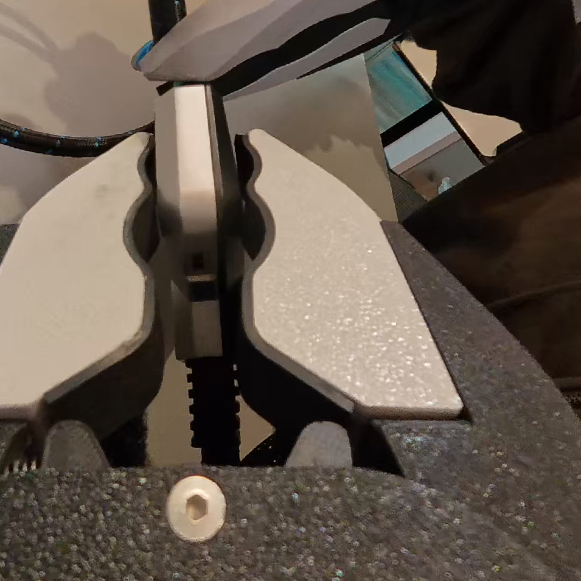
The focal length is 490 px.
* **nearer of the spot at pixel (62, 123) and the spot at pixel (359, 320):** spot at pixel (359, 320)
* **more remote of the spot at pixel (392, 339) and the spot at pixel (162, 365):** spot at pixel (162, 365)
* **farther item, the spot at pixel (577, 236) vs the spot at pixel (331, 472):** spot at pixel (577, 236)
